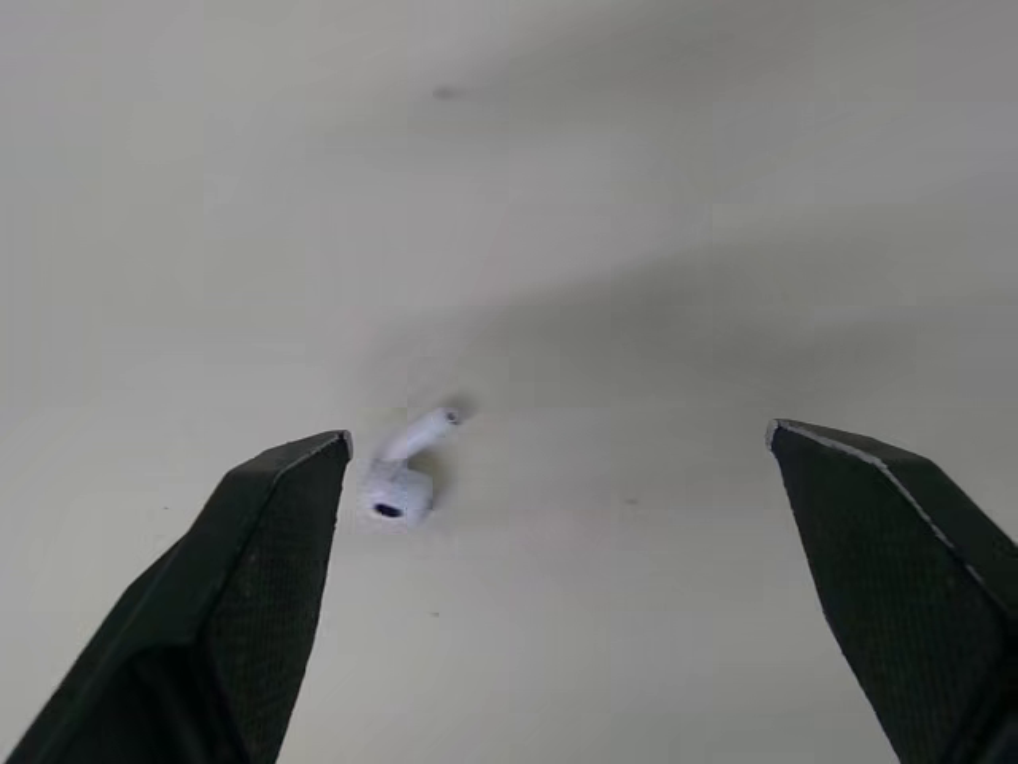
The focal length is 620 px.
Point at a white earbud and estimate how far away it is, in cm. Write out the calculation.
Pixel: (398, 494)
Opposite edges: (389, 519), (423, 418)
Size in pixels = √((423 - 389)² + (519 - 418)²) = 107 px
Real size ≈ 2.6 cm
Distance = focal length · real size / size in pixels = 620 · 2.6 / 107 = 15.1 cm
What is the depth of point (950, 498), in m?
0.069
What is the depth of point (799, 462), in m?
0.096
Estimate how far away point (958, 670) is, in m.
0.061
